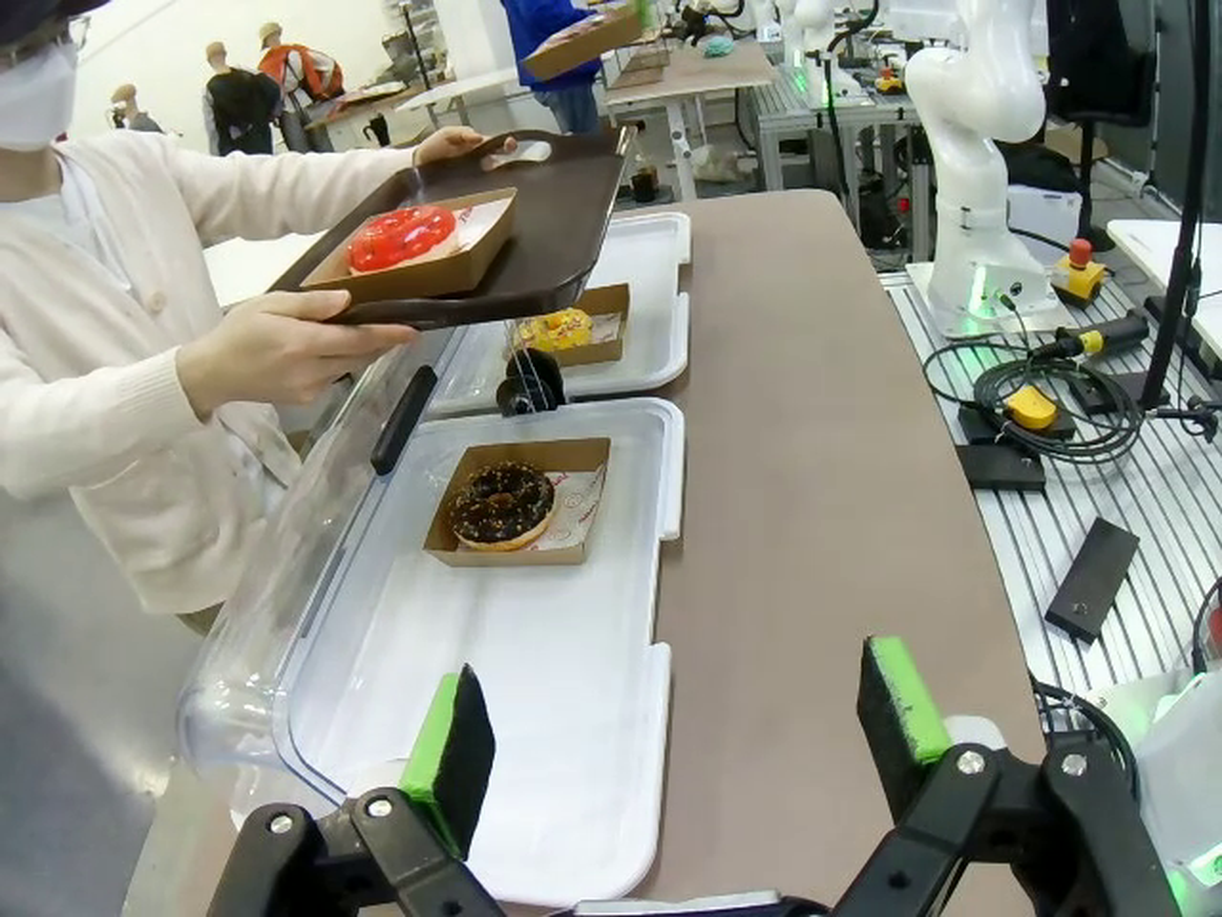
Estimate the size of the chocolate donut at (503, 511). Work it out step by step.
True size ≈ 9.0 cm
Opposite edges: (451, 507), (554, 507)
Size in pixels = 554 - 451 = 103 px
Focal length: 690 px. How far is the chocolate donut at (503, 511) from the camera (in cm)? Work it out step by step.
Depth = focal length · true size / size in pixels = 690 · 9.0 / 103 = 60.3 cm
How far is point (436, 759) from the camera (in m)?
0.117
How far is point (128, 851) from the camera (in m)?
1.235
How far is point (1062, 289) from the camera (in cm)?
92.3
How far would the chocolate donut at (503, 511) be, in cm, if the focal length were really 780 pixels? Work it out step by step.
Depth = focal length · true size / size in pixels = 780 · 9.0 / 103 = 68.2 cm
